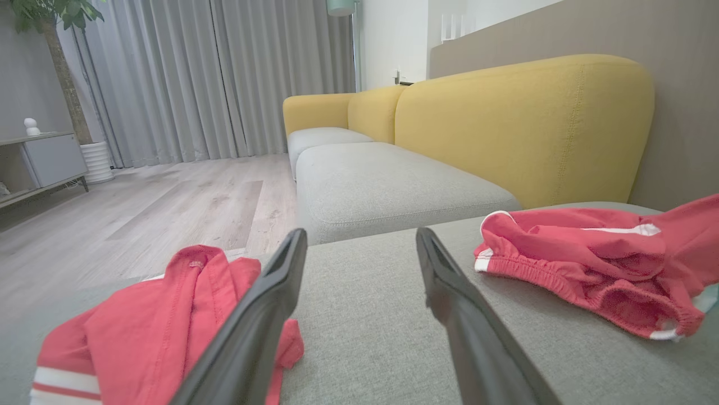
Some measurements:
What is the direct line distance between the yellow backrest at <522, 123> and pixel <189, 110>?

3.44 m

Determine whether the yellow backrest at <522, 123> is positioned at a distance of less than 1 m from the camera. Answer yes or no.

Yes

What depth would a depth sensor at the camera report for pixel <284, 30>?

3.06 m

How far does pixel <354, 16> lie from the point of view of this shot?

3.06 m

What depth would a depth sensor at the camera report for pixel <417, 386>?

0.20 m

